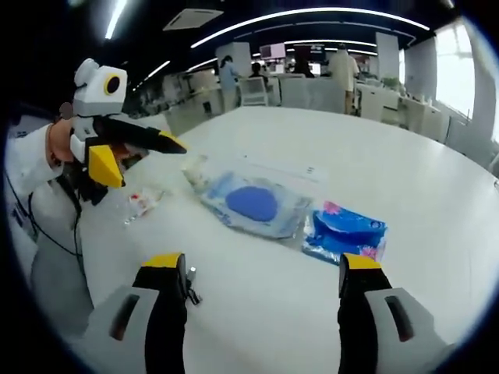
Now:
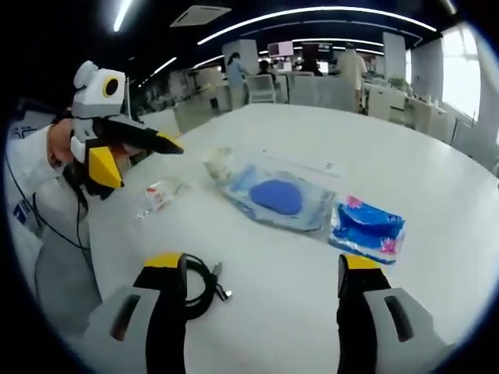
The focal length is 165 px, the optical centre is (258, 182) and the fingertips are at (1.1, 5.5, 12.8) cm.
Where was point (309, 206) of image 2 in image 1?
[282, 213]
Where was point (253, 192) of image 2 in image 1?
[229, 198]
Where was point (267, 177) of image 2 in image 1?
[244, 183]
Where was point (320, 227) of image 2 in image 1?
[292, 235]
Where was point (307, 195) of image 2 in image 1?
[282, 201]
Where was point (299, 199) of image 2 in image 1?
[273, 206]
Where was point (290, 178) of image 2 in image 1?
[266, 185]
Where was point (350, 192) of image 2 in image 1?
[329, 197]
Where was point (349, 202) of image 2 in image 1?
[327, 208]
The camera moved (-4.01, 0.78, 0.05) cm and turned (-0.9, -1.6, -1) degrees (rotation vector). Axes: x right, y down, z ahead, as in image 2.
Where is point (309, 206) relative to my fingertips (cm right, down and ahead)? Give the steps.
In image 1: (282, 213)
Lens distortion: small
With the camera's turn undone = (282, 213) rotated by (0.9, 1.6, 1) degrees = (286, 211)
Shift in x = 286 - 309 = -23 px
Pixels from centre = 286 - 258 = 28 px
Depth = (focal length * move right - pixels from centre * move ahead) / shift = (165 * (-4.01) - 28 * 0.05) / (-23) = (-661.65 - 1.4) / (-23) = -663.05 / (-23) = 28.8 cm
Right of the camera ~ 9.2 cm
Down from the camera ~ 4.4 cm
From the fingertips = (right, down, depth) - fingertips = (9.2, 4.4, 28.8) - (1.1, 5.5, 12.8) = (8.1, -1.1, 16.0) cm
Between the fingers? no
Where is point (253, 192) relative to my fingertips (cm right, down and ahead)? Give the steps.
In image 1: (229, 198)
Lens distortion: small
With the camera's turn undone = (229, 198) rotated by (0.9, 1.6, 1) degrees = (234, 195)
Shift in x = 234 - 253 = -19 px
Pixels from centre = 234 - 258 = -24 px
Depth = (focal length * move right - pixels from centre * move ahead) / shift = (165 * (-4.01) - (-24) * 0.05) / (-19) = (-661.65 - (-1.2)) / (-19) = -660.45 / (-19) = 34.8 cm
Right of the camera = (x - centre x) * depth / focal length = (253 - 258) * 34.8 / 165 = -1.1 cm
Down from the camera = (y - centre y) * depth / focal length = (192 - 182) * 34.8 / 165 = 2.1 cm
From the fingertips = (right, down, depth) - fingertips = (-1.1, 2.1, 34.8) - (1.1, 5.5, 12.8) = (-2.2, -3.4, 22.0) cm
Between the fingers? no
